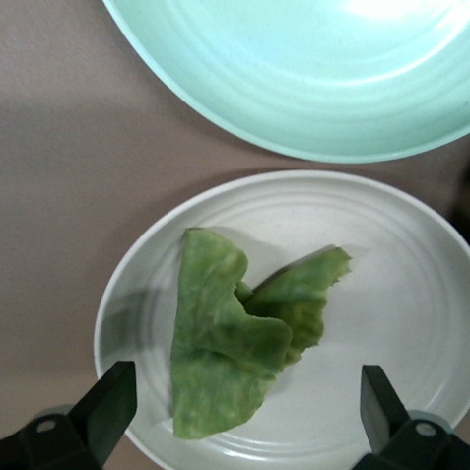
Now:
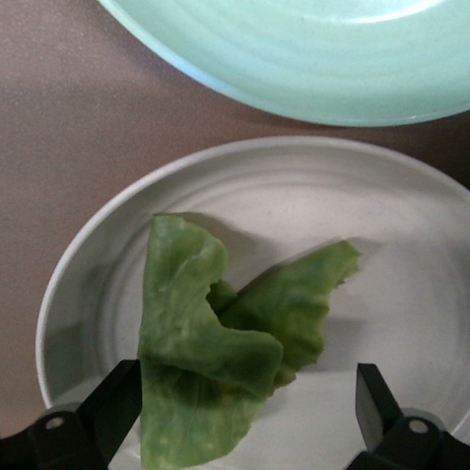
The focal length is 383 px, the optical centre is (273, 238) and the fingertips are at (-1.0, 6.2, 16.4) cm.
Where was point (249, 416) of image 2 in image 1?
[263, 390]
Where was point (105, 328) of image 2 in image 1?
[144, 320]
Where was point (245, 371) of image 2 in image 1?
[261, 352]
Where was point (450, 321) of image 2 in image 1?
[425, 312]
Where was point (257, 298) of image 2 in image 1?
[269, 293]
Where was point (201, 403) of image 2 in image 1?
[225, 380]
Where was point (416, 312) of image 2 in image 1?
[397, 304]
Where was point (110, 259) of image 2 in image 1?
[152, 265]
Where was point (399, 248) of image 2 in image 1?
[382, 253]
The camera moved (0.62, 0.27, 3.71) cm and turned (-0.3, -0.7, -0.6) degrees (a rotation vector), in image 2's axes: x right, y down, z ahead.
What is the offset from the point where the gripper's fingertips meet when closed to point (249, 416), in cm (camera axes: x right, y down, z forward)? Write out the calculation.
Same point in image 1: (263, 390)
Lens distortion: small
With the camera's turn undone = (263, 390) rotated by (0.3, 0.7, 0.6) degrees = (266, 388)
Shift in y = 388 - 416 = -28 px
Pixels from centre = 388 - 238 = 150 px
Depth = (focal length * move down - pixels from centre * move ahead) / shift = (383 * 0.27 - 150 * 3.71) / (-28) = (103.41 - 556.5) / (-28) = -453.09 / (-28) = 16.2 cm
Right of the camera = (x - centre x) * depth / focal length = (249 - 273) * 16.2 / 383 = -1.0 cm
Down from the camera = (y - centre y) * depth / focal length = (416 - 238) * 16.2 / 383 = 7.5 cm
From the fingertips = (right, down, depth) - fingertips = (-1.0, 7.5, 16.2) - (-1.0, 6.2, 16.4) = (0.0, 1.3, -0.2) cm
Between the fingers? maybe
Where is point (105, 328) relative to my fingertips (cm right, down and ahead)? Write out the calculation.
Same point in image 1: (144, 320)
Lens distortion: small
With the camera's turn undone = (144, 320) rotated by (0.3, 0.7, 0.6) degrees = (148, 316)
Shift in x = 148 - 105 = 43 px
Pixels from centre = 148 - 273 = -125 px
Depth = (focal length * move right - pixels from centre * move ahead) / shift = (383 * 0.62 - (-125) * 3.71) / 43 = (237.46 - (-463.75)) / 43 = 701.21 / 43 = 16.3 cm
Right of the camera = (x - centre x) * depth / focal length = (105 - 273) * 16.3 / 383 = -7.1 cm
Down from the camera = (y - centre y) * depth / focal length = (328 - 238) * 16.3 / 383 = 3.8 cm
From the fingertips = (right, down, depth) - fingertips = (-7.1, 3.8, 16.3) - (-1.0, 6.2, 16.4) = (-6.1, -2.4, -0.1) cm
Between the fingers? no
